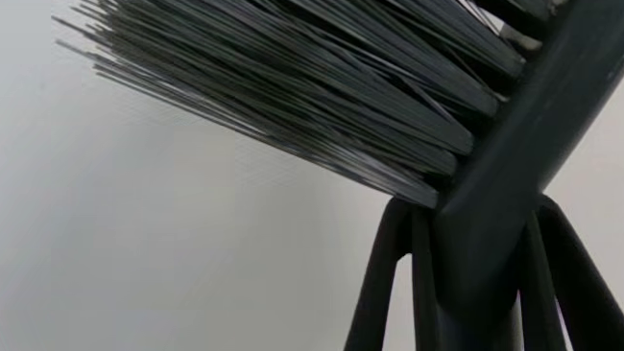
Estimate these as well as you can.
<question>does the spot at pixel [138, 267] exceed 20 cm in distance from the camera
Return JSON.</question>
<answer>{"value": true}</answer>
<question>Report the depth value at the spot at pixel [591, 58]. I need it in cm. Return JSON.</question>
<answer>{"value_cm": 9.7}</answer>
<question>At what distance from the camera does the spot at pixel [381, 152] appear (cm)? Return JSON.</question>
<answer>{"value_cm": 11.3}</answer>
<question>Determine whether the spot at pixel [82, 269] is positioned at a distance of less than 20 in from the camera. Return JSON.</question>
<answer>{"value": true}</answer>
